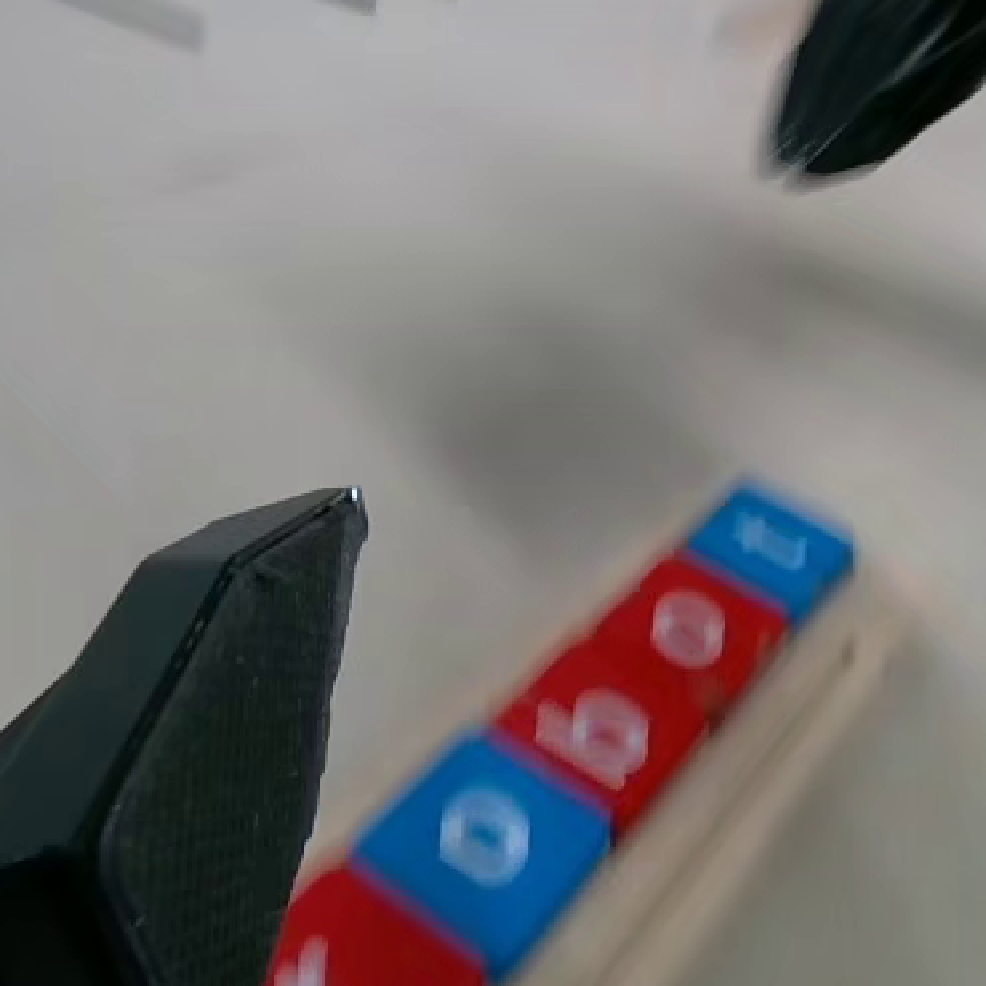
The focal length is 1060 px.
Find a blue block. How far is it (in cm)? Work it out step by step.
Pixel: (489, 843)
Edge pixels: (416, 781), (563, 908)
Apparent span = sqrt((563 - 416)^2 + (908 - 781)^2) = 194 px
True span: about 3.1 cm
Depth = focal length * true span / apparent span = 1060 * 3.1 / 194 = 16.9 cm
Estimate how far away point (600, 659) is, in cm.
19.4
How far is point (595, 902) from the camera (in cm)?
16.7
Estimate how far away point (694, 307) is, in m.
0.33
